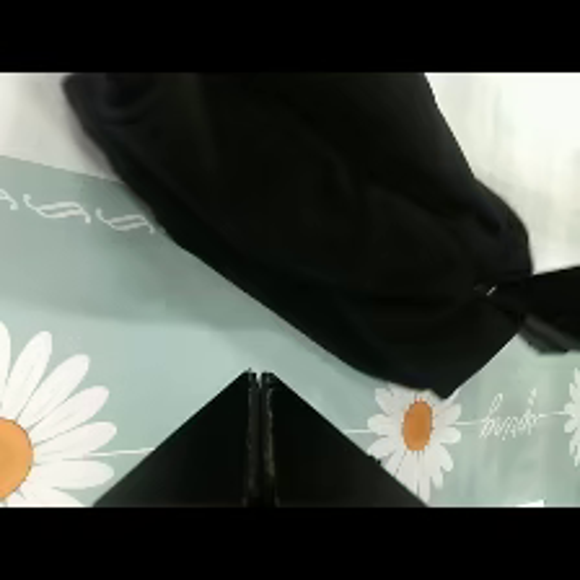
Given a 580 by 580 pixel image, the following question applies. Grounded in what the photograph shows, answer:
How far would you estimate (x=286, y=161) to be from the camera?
35.8 cm

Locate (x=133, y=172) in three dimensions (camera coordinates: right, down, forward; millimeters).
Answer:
(-68, -63, 308)

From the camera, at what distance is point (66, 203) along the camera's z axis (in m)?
0.287

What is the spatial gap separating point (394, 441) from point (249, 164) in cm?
22.4

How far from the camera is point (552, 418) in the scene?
1.962 feet

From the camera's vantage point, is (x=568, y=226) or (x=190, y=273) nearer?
(x=190, y=273)

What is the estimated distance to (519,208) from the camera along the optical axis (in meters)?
0.555

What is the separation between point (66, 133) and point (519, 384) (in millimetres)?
442

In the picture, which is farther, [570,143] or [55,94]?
[570,143]

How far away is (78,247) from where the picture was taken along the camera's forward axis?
0.291 meters

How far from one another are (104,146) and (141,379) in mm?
115

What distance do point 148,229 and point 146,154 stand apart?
37mm

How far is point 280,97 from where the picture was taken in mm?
358

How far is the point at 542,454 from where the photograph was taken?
1.921 feet

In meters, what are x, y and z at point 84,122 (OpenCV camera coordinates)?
(-0.087, -0.083, 0.292)

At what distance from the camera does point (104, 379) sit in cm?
29.9

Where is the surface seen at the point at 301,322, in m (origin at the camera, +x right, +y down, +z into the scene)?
(0.019, 0.014, 0.381)

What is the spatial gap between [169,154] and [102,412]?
13.2 centimetres

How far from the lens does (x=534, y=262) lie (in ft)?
1.888

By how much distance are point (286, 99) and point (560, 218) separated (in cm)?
37.0
